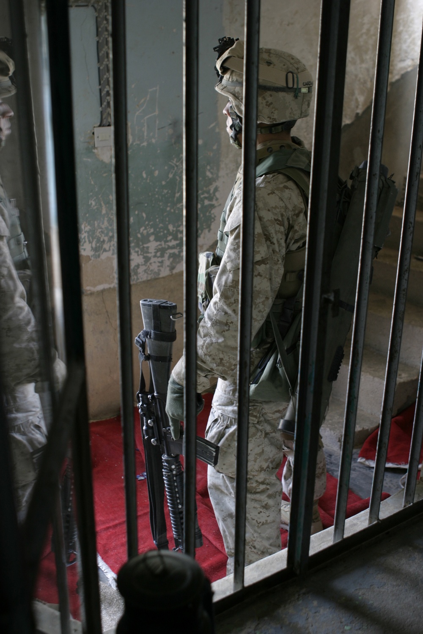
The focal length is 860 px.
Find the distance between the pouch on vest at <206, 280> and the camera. around 8.9 feet
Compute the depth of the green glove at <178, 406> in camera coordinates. around 8.5 feet
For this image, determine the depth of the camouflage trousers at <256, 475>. around 8.9 feet
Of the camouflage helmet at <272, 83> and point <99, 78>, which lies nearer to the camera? the camouflage helmet at <272, 83>
